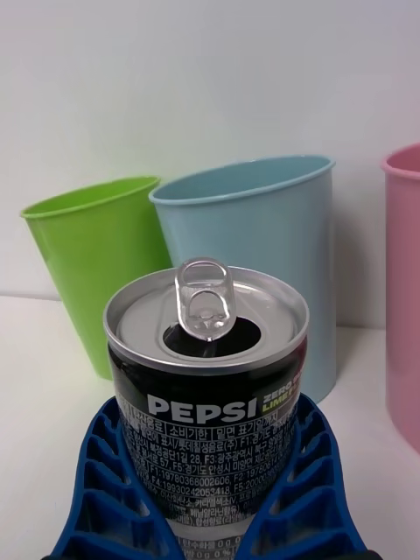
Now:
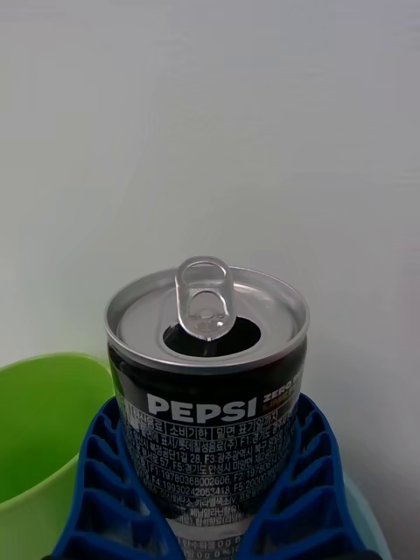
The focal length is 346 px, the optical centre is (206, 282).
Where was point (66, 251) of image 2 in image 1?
[106, 96]
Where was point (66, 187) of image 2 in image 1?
[106, 38]
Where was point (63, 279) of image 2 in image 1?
[103, 124]
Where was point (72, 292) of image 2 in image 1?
[110, 133]
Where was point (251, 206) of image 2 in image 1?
[234, 6]
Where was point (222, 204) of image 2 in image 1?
[217, 11]
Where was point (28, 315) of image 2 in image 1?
[70, 175]
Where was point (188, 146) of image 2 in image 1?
out of view
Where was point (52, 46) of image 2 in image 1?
out of view
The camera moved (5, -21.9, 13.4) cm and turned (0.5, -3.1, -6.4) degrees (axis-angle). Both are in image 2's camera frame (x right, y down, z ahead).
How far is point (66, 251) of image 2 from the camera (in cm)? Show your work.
In image 1: (106, 96)
Lens distortion: small
Corrected for the turn = (106, 96) rotated by (-0.5, 3.1, 6.4) degrees = (147, 93)
Disparity in y = 93 - 251 = -158 px
Pixels from centre = 93 - 282 = -189 px
Depth = (focal length * move down - pixels from centre * move ahead) / disparity = (346 * (-21.9) - (-189) * 13.4) / (-158) = (-7577.4 - (-2532.6)) / (-158) = -5044.8 / (-158) = 31.9 cm
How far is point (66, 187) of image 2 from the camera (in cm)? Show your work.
In image 1: (106, 38)
Lens distortion: too large to triangulate
Estimated depth ~ 27.6 cm
